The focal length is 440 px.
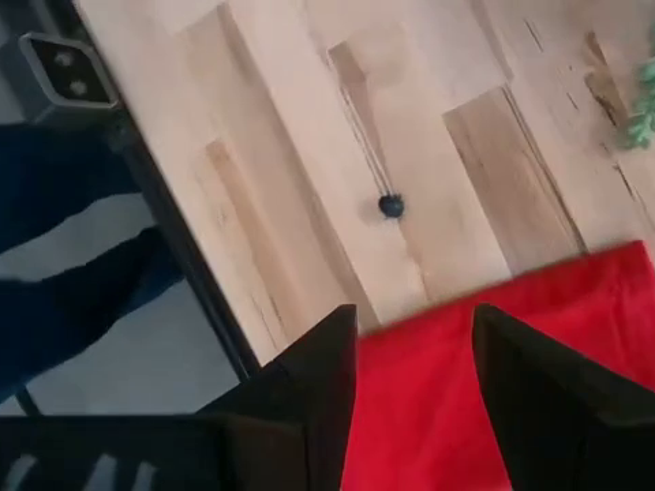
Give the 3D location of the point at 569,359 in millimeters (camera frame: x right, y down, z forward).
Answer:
(41, 19, 70)

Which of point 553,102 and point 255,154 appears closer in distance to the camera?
point 553,102

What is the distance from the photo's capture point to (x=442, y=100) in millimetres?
245

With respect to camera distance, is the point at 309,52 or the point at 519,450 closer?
the point at 519,450

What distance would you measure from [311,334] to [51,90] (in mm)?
254

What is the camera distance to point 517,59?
22.9 centimetres

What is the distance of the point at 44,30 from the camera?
305mm

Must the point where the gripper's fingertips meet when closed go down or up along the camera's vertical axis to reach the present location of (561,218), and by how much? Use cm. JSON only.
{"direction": "up", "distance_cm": 3.4}

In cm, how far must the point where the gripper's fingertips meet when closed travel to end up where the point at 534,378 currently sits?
4.0

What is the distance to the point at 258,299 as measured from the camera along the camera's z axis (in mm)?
308

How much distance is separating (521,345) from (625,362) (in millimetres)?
202

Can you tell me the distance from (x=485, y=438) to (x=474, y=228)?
0.128 meters

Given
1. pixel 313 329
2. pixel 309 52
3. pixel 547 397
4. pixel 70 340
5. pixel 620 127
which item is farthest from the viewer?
pixel 70 340

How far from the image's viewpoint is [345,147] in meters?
0.270

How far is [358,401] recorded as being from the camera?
0.289m

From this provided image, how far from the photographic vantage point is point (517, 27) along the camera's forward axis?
22.6cm

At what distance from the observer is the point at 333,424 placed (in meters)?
0.077

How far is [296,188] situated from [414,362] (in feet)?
0.429

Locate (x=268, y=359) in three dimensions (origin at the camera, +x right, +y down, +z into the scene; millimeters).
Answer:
(-40, 79, 314)

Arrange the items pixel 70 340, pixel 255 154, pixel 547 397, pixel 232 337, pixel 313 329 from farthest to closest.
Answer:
pixel 70 340
pixel 232 337
pixel 255 154
pixel 313 329
pixel 547 397

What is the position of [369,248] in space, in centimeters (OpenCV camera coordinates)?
(2.7, 0.2, 27.7)

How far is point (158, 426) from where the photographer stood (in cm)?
3.7

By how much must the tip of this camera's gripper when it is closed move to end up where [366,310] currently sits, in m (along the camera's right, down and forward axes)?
(0.002, 0.023, 0.179)

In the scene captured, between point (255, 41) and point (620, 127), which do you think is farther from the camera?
point (255, 41)

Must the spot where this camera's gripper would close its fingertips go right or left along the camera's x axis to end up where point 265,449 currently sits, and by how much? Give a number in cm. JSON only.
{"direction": "left", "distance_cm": 3.0}

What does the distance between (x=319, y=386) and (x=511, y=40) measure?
0.231m

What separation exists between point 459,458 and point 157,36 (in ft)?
1.082
